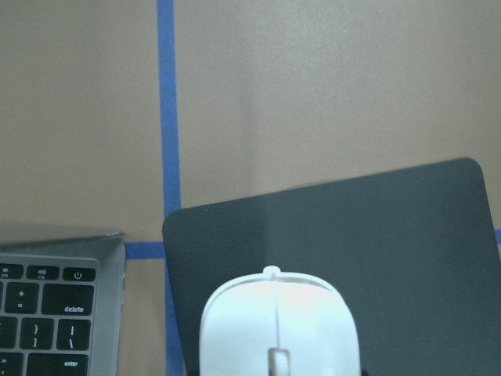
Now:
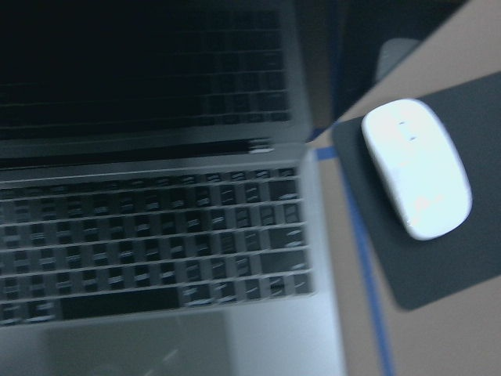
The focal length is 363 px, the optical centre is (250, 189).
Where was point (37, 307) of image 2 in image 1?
out of view
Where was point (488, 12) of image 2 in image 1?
[339, 132]
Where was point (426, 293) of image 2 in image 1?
out of view
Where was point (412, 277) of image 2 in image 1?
out of view
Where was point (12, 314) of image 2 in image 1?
out of view
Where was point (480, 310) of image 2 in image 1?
out of view
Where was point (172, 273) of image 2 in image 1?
out of view
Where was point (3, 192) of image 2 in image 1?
out of view
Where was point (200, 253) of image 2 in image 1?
out of view
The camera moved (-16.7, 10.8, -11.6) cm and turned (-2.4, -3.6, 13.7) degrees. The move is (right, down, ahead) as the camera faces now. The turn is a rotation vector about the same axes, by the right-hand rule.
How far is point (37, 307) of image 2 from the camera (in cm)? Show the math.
In image 1: out of view, so can't triangulate
Depth by eye ≈ 30.5 cm
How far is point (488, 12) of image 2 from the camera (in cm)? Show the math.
In image 1: (339, 132)
Lens distortion: small
With the camera's turn undone = (339, 132) rotated by (2.4, 3.6, -13.7) degrees = (346, 93)
Disparity in x = 346 - 488 = -142 px
Pixels from centre = 346 - 250 = 96 px
Depth = (focal length * move right - pixels from centre * move ahead) / disparity = (363 * (-16.7) - 96 * (-11.6)) / (-142) = (-6062.1 - (-1113.6)) / (-142) = -4948.5 / (-142) = 34.8 cm
